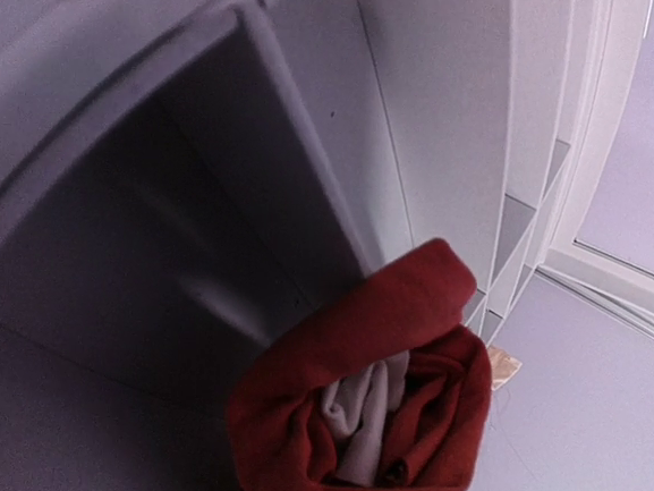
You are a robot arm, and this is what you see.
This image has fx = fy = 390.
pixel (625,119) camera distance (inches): 12
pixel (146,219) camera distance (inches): 3
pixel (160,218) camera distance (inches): 3
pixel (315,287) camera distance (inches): 4
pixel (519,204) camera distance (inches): 7
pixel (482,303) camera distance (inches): 7
